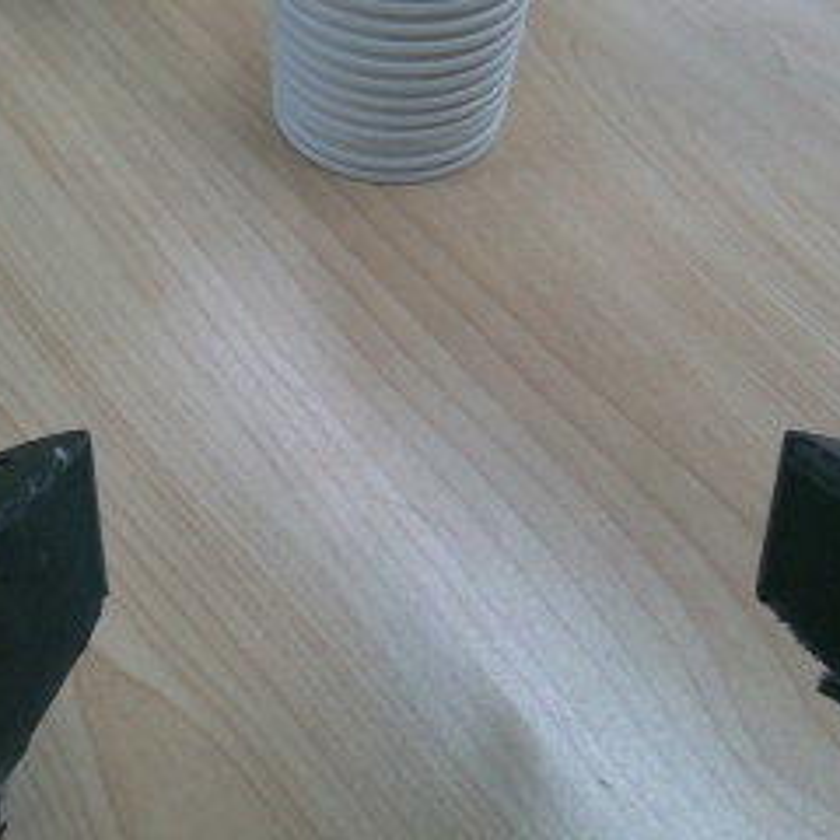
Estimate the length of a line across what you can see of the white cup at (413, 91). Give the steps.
Actual size ≈ 6.6 cm
Edge pixels: (274, 91), (505, 91)
Apparent size = 505 − 274 = 231 px
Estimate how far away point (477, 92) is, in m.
0.21
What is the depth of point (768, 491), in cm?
18.0
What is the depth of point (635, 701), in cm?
15.5
